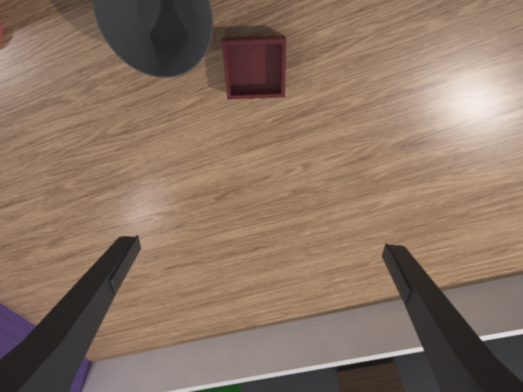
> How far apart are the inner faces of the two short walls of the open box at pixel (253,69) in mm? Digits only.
61
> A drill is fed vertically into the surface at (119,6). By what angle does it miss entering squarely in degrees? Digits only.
61
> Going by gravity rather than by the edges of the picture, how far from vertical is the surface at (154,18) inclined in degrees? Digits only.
90
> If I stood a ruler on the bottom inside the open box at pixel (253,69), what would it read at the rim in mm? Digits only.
17
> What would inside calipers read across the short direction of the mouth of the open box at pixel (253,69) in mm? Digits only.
55
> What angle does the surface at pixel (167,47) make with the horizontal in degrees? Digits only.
60
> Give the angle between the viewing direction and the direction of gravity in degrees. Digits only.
38
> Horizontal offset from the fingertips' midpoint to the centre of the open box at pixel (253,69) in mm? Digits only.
14
